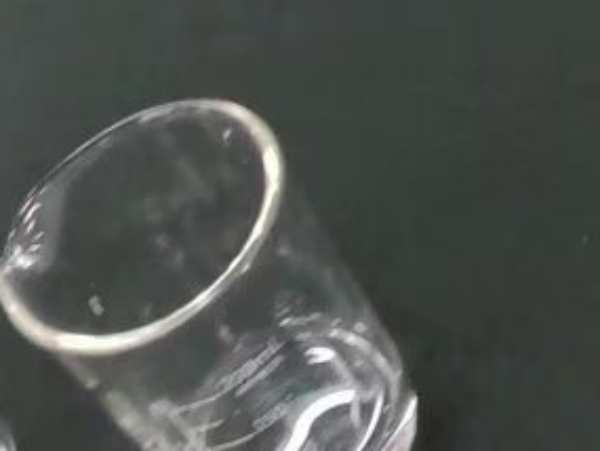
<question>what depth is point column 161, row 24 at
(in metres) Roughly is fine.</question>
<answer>approximately 0.50m</answer>
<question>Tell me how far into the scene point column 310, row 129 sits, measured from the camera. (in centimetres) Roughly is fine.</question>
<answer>approximately 42cm</answer>
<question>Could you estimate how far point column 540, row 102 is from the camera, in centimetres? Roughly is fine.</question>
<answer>approximately 39cm</answer>
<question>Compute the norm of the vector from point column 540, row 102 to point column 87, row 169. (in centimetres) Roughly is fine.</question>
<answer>approximately 15cm</answer>
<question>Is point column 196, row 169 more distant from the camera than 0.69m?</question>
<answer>no</answer>
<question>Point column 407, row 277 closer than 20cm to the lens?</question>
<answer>no</answer>
